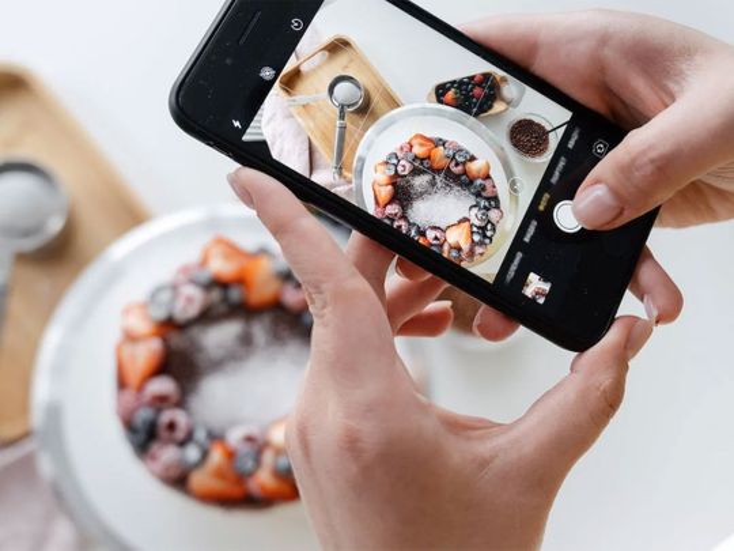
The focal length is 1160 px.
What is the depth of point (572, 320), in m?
0.697
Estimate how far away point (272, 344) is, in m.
0.900
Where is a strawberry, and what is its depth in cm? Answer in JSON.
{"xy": [218, 478], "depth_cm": 87.8}
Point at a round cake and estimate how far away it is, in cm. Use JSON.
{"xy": [215, 374], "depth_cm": 89.2}
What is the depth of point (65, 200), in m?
0.918
